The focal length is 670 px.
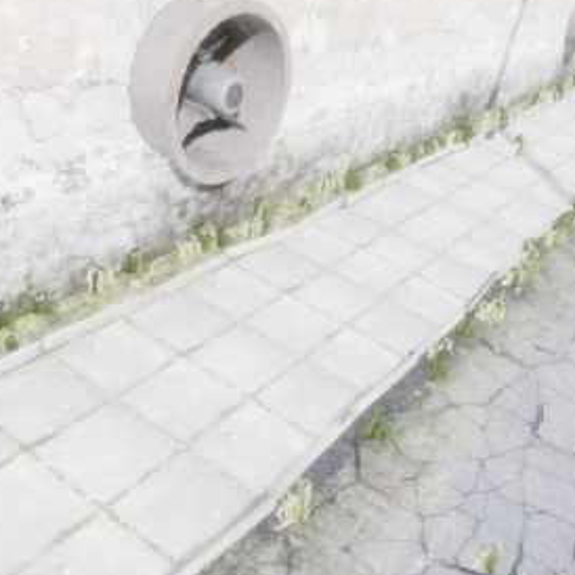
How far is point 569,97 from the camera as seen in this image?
22110 mm

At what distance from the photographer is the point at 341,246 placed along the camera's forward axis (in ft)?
35.2

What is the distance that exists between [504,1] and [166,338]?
41.0ft

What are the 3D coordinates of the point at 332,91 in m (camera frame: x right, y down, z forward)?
(0.83, -3.27, 11.34)

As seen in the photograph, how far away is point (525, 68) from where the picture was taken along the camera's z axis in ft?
63.4

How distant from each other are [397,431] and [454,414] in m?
0.86

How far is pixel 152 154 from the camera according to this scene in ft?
28.4

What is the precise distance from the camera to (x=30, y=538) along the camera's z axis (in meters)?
5.77

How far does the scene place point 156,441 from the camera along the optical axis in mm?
6811

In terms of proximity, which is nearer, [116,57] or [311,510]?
[311,510]

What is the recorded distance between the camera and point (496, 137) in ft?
55.5

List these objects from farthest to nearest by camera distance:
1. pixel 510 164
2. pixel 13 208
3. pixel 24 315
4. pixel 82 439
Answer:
pixel 510 164
pixel 24 315
pixel 13 208
pixel 82 439

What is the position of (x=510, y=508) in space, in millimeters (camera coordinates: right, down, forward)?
(2325, 2287, 6613)

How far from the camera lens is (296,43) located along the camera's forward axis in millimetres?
9976

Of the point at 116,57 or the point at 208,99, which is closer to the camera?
the point at 116,57

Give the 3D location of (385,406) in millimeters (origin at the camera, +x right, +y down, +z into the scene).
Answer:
(1077, 1272, 7045)

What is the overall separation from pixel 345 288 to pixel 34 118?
455 cm

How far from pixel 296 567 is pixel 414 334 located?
13.1ft

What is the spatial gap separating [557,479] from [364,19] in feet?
25.9

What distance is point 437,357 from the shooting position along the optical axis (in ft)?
26.8

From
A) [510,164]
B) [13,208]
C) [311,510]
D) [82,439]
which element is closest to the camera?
[311,510]

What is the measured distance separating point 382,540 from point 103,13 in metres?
5.91
